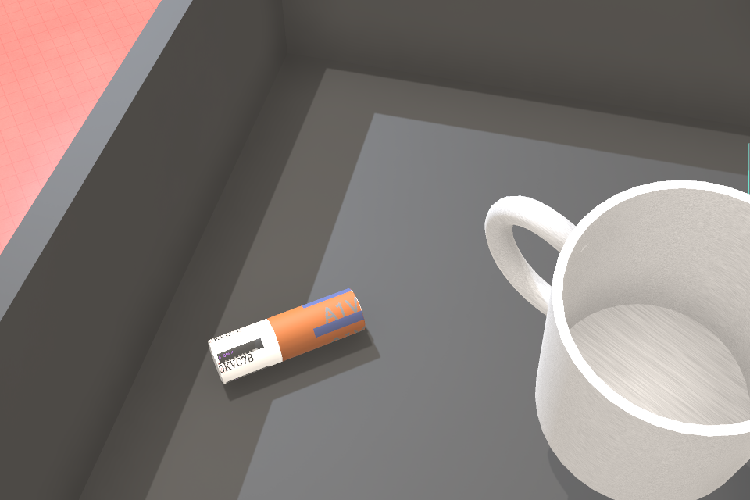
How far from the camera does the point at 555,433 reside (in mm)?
315

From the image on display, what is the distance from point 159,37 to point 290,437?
7.15 inches

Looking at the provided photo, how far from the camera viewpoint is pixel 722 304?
1.062ft

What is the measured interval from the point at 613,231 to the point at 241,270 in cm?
21.4

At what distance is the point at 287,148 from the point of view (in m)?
0.501

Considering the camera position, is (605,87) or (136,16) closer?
(605,87)

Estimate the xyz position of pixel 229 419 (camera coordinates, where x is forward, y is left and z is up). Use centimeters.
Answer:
(39.8, 6.5, -7.6)

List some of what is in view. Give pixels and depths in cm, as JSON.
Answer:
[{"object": "battery", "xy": [286, 335], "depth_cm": 40.2}]

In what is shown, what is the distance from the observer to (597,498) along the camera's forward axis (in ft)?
1.230

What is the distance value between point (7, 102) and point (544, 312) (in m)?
0.360

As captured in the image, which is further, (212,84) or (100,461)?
(212,84)

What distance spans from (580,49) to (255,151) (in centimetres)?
18.9

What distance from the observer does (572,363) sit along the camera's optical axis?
0.255 metres

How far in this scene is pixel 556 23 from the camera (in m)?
0.486

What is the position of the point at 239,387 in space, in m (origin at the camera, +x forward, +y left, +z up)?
(0.408, 0.062, -0.063)

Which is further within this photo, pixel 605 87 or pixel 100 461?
pixel 605 87

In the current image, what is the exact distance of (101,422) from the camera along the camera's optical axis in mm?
384

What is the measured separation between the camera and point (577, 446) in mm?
300
